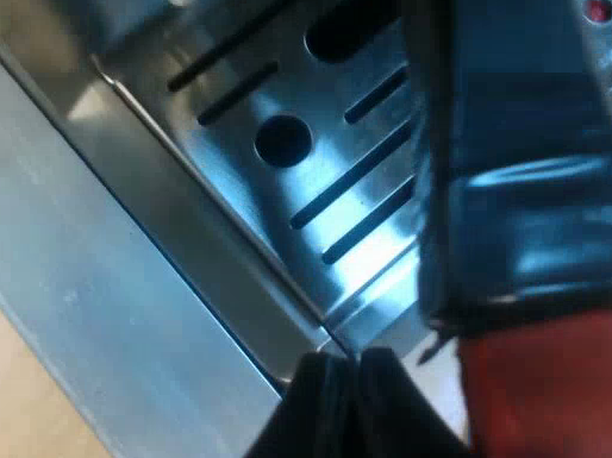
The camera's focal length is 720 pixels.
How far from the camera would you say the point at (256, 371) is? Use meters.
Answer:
Maybe 0.225 meters.
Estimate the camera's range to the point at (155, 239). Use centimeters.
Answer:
Approximately 23.7 centimeters.
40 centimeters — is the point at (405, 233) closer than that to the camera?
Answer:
yes
